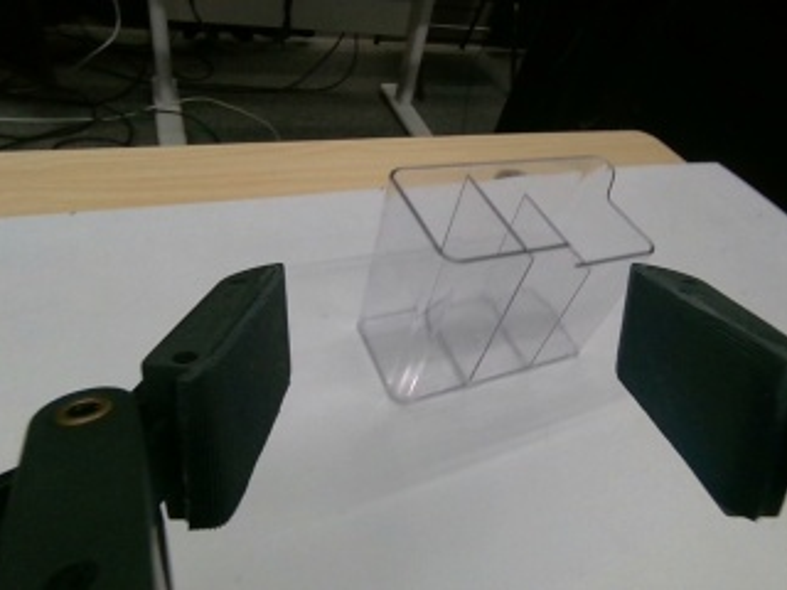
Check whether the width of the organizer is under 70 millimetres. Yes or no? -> no
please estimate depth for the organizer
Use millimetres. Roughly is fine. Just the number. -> 203
